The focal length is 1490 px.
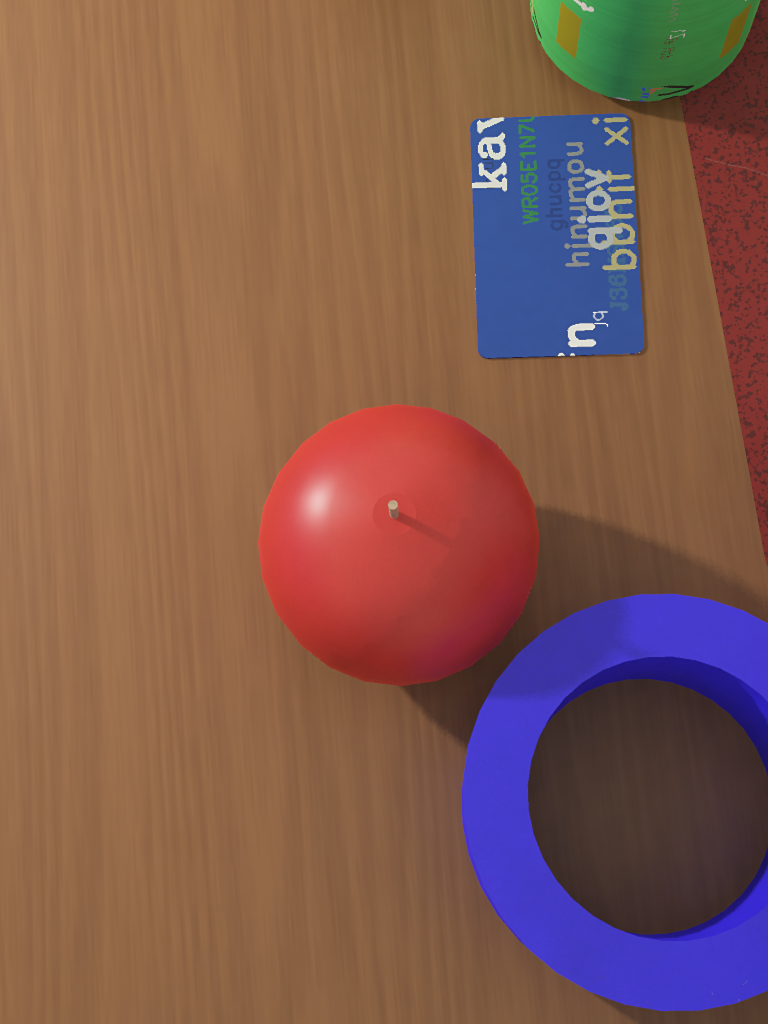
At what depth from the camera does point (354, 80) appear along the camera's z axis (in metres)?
0.51

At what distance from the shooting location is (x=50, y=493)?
482 mm

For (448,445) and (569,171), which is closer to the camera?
(448,445)

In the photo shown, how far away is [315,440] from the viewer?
42.1cm

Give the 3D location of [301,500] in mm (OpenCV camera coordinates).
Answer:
(-23, -3, 408)

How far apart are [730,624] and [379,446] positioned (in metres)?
0.11

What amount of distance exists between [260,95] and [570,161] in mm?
109

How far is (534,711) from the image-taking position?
41.1 centimetres

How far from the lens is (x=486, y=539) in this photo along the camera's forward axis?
40.2cm

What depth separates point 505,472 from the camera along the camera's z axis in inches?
16.38

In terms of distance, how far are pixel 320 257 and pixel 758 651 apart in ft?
0.64

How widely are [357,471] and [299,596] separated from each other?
0.04 meters

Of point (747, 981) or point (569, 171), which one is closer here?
point (747, 981)

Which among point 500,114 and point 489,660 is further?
point 500,114

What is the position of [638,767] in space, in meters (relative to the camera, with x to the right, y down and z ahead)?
(0.077, 0.078, 0.453)

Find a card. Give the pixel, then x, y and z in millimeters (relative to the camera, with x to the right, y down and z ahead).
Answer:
[555, 237], at (57, -91, 495)

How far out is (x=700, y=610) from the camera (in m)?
0.41

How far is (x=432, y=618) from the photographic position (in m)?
0.40
